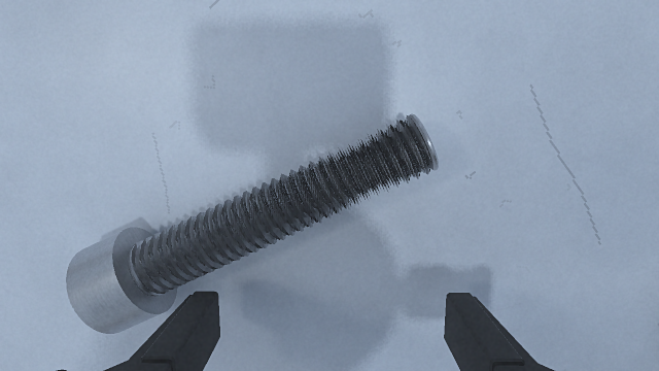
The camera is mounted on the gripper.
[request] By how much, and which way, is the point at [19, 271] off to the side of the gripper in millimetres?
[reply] 121mm to the left.
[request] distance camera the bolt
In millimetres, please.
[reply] 118mm.
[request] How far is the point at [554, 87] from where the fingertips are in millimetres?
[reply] 108mm.
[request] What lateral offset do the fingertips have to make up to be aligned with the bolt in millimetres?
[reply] 51mm to the left.
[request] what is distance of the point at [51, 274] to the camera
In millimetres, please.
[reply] 147mm.
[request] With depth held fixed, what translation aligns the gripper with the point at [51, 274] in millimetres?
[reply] 108mm to the left / 5mm up.
